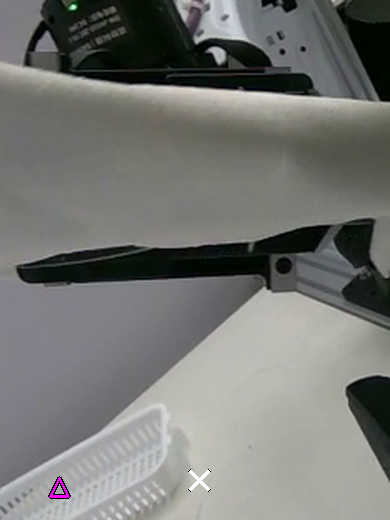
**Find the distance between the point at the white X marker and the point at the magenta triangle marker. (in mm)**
It's about 192 mm.

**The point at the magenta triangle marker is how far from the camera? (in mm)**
Somewhere near 776 mm.

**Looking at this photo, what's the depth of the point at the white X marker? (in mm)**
I'd estimate 666 mm.

